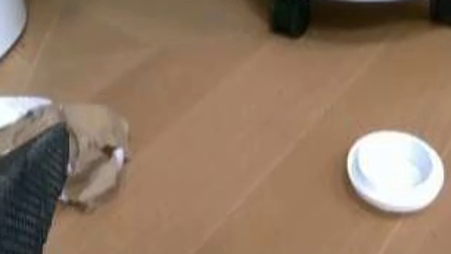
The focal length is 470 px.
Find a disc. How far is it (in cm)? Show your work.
Location: (395, 170)
Endpoints: (347, 172), (444, 172)
Apparent size = 444 - 347 = 97 px
True size: about 9.6 cm
Depth = focal length * true size / apparent size = 470 * 9.6 / 97 = 46.5 cm
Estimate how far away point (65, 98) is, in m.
0.684
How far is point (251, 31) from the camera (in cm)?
74.2
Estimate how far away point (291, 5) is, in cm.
69.7
